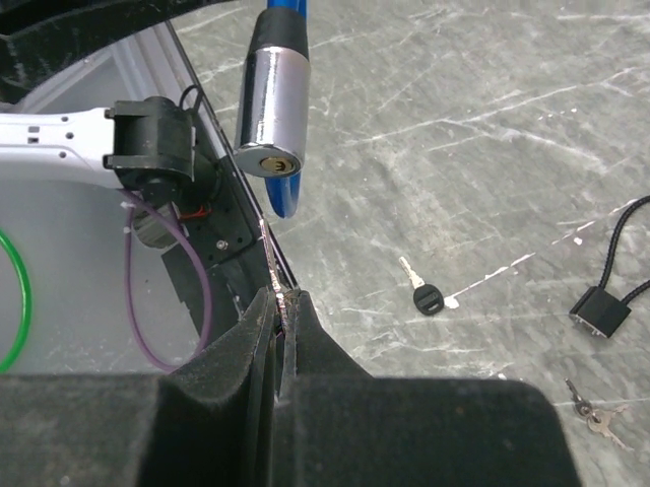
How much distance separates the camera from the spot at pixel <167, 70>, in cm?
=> 57.3 cm
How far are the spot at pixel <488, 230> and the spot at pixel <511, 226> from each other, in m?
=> 0.021 m
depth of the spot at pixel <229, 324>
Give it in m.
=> 0.482 m
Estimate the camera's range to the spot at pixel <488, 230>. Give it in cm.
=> 43.4 cm
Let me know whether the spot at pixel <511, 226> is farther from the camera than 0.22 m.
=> yes
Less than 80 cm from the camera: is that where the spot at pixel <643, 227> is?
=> yes
